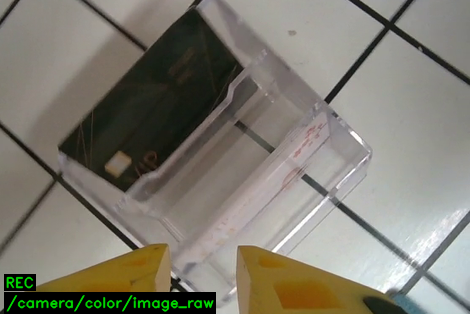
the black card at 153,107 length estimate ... 8 cm
